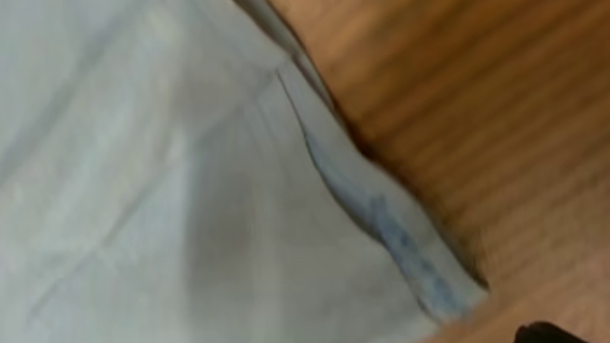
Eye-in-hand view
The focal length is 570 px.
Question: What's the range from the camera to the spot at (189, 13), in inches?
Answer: 6.6

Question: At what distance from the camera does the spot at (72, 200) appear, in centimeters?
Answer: 19.2

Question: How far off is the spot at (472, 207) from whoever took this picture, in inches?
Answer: 7.0

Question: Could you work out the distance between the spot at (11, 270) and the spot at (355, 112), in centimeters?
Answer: 14.0

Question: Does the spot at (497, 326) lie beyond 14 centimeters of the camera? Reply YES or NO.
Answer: YES

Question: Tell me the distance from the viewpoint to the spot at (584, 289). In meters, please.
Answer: 0.182

